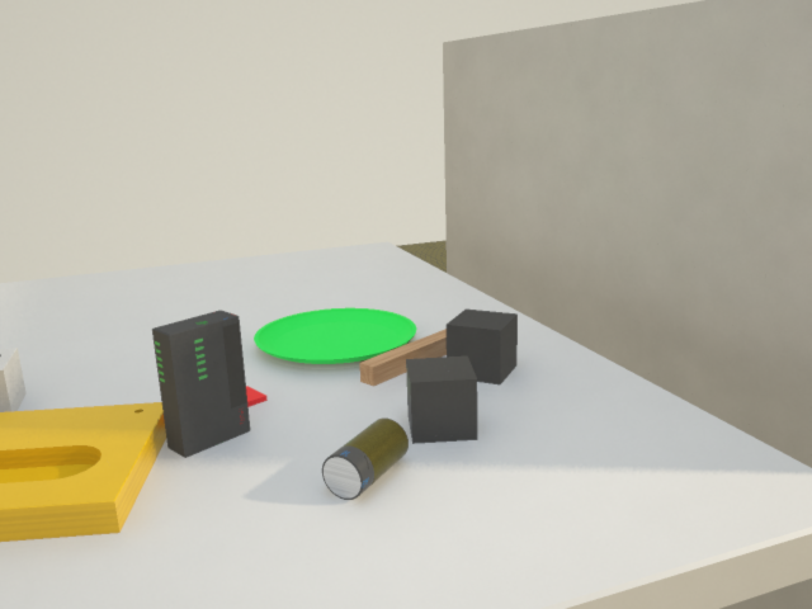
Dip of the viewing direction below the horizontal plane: 16 degrees
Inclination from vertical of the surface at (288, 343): 90 degrees
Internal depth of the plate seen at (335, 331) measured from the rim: 0.3 inches
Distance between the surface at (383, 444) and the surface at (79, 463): 7.0 inches
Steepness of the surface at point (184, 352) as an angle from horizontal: 90 degrees
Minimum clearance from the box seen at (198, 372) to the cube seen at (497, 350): 6.0 inches
